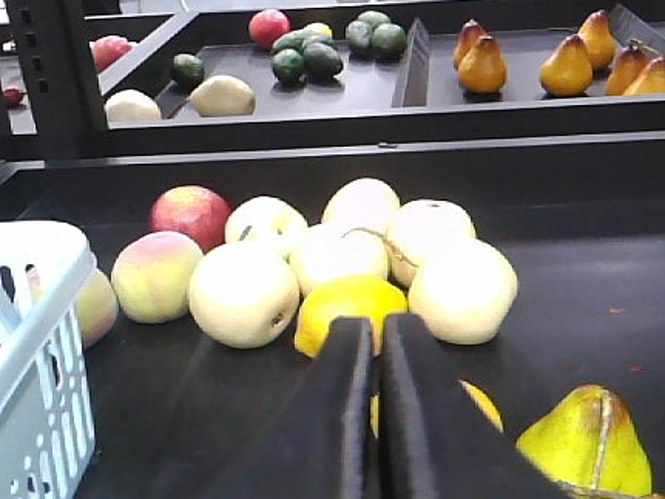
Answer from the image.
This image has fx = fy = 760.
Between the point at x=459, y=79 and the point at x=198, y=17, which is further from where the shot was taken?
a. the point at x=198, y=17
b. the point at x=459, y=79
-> a
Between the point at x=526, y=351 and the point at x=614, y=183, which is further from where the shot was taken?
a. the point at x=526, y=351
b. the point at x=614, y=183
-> b
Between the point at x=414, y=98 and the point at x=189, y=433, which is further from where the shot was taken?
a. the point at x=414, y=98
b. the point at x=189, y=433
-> a
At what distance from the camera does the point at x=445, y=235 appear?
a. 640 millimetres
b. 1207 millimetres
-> a
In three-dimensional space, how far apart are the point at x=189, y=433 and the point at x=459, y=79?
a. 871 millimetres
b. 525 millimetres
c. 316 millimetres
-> a
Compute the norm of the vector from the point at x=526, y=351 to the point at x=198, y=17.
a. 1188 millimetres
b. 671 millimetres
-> a
